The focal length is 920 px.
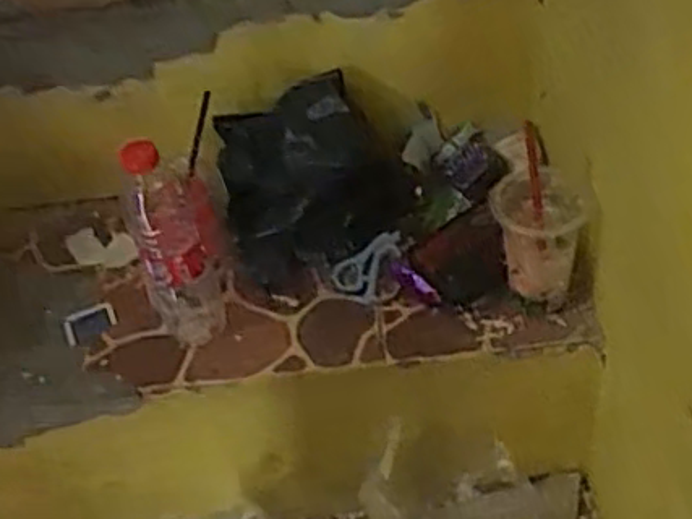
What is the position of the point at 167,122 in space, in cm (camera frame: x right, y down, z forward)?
(-21.9, -16.8, 113.8)

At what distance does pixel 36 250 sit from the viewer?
1145mm

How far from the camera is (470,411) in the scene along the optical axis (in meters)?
0.97

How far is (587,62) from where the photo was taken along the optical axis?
43.29 inches

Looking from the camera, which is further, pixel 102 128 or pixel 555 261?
pixel 102 128

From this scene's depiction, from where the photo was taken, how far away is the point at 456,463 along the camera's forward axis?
3.278 ft

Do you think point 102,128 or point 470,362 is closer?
point 470,362

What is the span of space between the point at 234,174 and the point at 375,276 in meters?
0.20

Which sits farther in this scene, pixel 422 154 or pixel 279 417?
pixel 422 154

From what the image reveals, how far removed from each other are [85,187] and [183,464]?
1.284 ft

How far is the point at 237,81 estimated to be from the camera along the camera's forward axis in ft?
3.66

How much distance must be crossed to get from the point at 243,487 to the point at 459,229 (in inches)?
15.04

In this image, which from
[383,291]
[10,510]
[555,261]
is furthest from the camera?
[10,510]

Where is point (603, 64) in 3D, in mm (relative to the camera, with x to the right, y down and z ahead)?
(314, -238, 1109)

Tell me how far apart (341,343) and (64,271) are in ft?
1.27

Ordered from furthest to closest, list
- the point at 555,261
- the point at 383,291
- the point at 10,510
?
the point at 10,510
the point at 383,291
the point at 555,261

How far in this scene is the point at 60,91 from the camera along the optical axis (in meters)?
1.12

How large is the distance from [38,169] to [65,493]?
0.41 m

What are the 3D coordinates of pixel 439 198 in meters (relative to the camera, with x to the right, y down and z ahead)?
(0.110, -0.071, 1.074)

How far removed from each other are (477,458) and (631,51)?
0.51 meters

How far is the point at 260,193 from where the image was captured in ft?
3.38

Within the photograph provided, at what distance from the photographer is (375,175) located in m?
1.02

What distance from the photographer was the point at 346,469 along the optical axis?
3.403 ft
